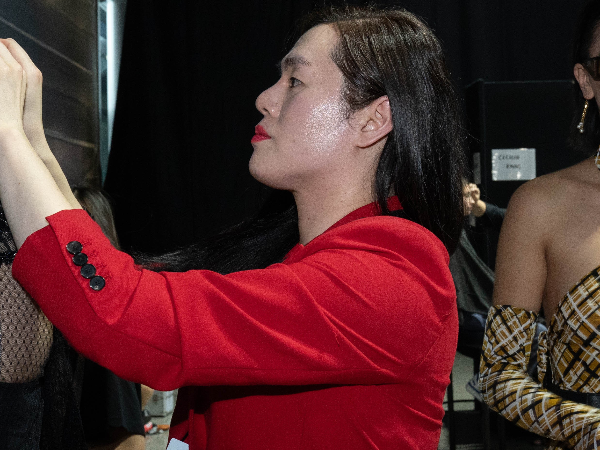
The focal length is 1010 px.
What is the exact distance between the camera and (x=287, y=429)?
49.4 inches

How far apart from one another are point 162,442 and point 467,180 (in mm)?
5474

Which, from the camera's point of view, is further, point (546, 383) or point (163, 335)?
point (546, 383)

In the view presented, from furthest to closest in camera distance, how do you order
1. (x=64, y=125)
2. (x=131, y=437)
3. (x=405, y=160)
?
(x=64, y=125), (x=131, y=437), (x=405, y=160)

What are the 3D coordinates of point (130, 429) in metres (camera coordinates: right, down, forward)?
(-0.41, 0.49, 2.51)

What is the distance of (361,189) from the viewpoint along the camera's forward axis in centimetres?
138

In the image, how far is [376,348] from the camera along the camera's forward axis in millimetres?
1158

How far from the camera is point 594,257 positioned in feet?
6.50

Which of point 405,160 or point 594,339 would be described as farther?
point 594,339

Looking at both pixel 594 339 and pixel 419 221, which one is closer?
pixel 419 221

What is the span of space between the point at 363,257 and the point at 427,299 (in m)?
0.10

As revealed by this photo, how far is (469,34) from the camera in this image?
24.0ft

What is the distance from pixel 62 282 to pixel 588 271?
48.3 inches

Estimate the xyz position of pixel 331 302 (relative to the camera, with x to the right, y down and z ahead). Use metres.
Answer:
(0.04, 0.08, 1.12)

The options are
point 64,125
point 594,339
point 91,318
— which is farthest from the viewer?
point 64,125

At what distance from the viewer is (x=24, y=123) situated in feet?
3.94

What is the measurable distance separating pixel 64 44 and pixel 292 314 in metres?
5.41

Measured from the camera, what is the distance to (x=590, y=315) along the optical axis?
1937mm

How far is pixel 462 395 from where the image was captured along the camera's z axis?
712 centimetres

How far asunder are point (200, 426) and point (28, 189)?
0.42 metres

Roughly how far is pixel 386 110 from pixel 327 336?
14.6 inches

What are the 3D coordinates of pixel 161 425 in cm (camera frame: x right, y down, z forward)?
(-91, 132, 687)

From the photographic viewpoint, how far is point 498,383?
1928mm
